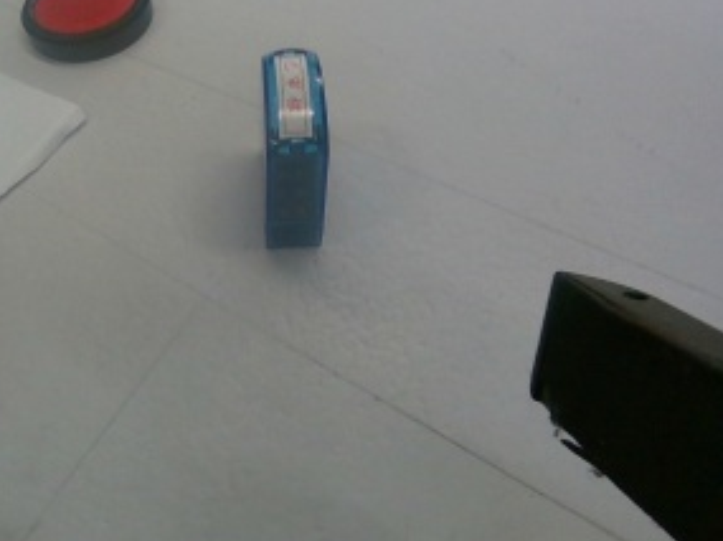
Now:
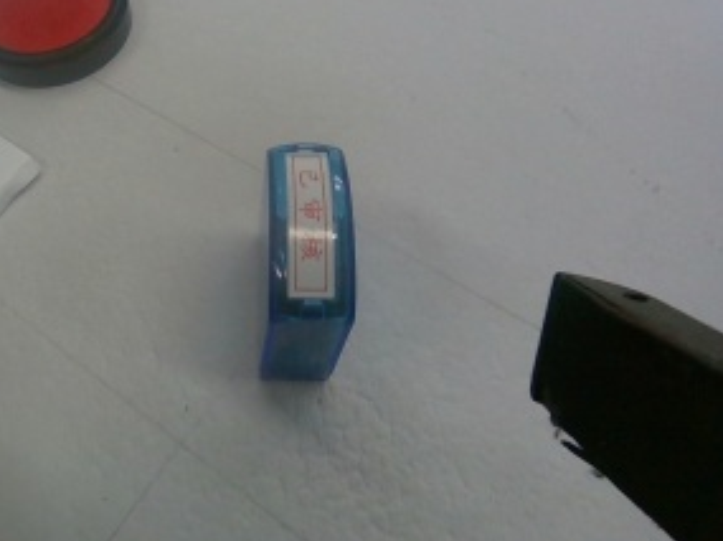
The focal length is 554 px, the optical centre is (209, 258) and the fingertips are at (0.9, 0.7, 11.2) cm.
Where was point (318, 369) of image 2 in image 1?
[311, 231]
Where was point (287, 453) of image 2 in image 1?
[291, 298]
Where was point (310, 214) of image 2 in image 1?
[293, 85]
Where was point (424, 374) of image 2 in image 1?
[397, 238]
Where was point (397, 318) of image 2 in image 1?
[374, 201]
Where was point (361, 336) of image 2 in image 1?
[346, 214]
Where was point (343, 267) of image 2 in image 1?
[318, 125]
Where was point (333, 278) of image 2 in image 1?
[311, 127]
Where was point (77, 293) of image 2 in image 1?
[119, 199]
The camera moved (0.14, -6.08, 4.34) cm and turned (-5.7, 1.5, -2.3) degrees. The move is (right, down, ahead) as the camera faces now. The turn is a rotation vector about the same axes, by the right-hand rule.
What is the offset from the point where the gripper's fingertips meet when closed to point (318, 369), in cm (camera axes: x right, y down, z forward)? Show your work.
Match in image 1: (311, 231)
Lens distortion: small
Without the rotation = (311, 231) rotated by (5.7, -1.5, 2.3) degrees = (299, 179)
Shift in y = 179 - 369 = -190 px
Pixels from centre = 179 - 258 = -79 px
Depth = (focal length * move down - pixels from centre * move ahead) / shift = (554 * (-6.08) - (-79) * 4.34) / (-190) = (-3368.32 - (-342.86)) / (-190) = -3025.46 / (-190) = 15.9 cm
Right of the camera = (x - centre x) * depth / focal length = (318 - 209) * 15.9 / 554 = 3.1 cm
Down from the camera = (y - centre y) * depth / focal length = (369 - 258) * 15.9 / 554 = 3.2 cm
Offset = (right, down, depth) - fingertips = (3.1, 3.2, 15.9) - (0.9, 0.7, 11.2) = (2.2, 2.5, 4.7) cm
Between the fingers? no
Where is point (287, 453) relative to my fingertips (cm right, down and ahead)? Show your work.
Match in image 1: (291, 298)
Lens distortion: small
Without the rotation = (291, 298) rotated by (5.7, -1.5, 2.3) degrees = (275, 246)
Shift in y = 246 - 453 = -207 px
Pixels from centre = 246 - 258 = -12 px
Depth = (focal length * move down - pixels from centre * move ahead) / shift = (554 * (-6.08) - (-12) * 4.34) / (-207) = (-3368.32 - (-52.08)) / (-207) = -3316.24 / (-207) = 16.0 cm
Right of the camera = (x - centre x) * depth / focal length = (287 - 209) * 16.0 / 554 = 2.3 cm
Down from the camera = (y - centre y) * depth / focal length = (453 - 258) * 16.0 / 554 = 5.6 cm
Offset = (right, down, depth) - fingertips = (2.3, 5.6, 16.0) - (0.9, 0.7, 11.2) = (1.4, 4.9, 4.8) cm
Between the fingers? no
